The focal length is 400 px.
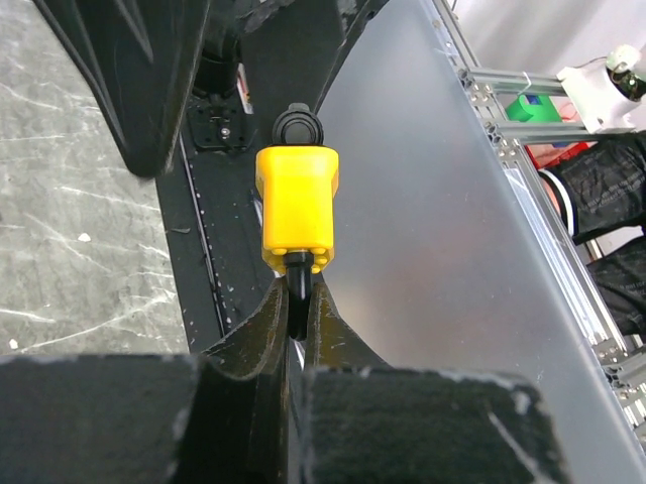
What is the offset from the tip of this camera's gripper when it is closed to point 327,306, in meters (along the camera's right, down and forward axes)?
(0.008, 0.000, -0.035)

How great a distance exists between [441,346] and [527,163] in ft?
1.330

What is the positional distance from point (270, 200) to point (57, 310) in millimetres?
315

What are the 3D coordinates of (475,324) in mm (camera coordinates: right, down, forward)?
(199, 103, 508)

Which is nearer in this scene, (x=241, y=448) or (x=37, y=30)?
(x=241, y=448)

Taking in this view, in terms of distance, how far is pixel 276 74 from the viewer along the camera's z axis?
0.188 metres

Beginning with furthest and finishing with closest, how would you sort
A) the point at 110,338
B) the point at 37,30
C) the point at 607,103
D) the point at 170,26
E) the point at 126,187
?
the point at 607,103, the point at 37,30, the point at 126,187, the point at 110,338, the point at 170,26

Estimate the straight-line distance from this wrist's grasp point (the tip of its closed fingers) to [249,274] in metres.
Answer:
0.280

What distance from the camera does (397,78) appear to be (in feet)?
2.103

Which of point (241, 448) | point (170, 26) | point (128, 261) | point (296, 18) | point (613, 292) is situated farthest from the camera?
point (613, 292)

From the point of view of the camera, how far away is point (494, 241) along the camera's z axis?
22.86 inches

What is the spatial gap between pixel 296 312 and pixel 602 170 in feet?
2.740

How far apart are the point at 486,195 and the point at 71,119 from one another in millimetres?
561

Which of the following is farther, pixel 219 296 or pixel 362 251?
pixel 362 251

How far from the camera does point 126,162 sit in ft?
0.389

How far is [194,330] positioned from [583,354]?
53.9 cm

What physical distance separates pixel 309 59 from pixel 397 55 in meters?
0.555

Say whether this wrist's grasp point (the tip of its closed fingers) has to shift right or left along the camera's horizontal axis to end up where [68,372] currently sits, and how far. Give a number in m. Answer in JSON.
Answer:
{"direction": "left", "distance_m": 0.016}

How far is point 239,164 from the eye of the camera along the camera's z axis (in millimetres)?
466

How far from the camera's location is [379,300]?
1.527 ft

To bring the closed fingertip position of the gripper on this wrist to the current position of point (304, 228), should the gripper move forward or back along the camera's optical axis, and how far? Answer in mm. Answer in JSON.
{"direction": "back", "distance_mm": 25}

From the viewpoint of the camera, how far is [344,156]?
0.531 metres

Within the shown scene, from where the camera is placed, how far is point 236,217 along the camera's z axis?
44.0cm

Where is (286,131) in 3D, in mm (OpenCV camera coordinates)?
(-12, -39, 137)

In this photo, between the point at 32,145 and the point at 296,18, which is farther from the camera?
the point at 32,145

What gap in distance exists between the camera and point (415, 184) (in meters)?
0.562

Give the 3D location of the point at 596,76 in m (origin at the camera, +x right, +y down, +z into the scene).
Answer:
(0.535, -0.329, 0.762)
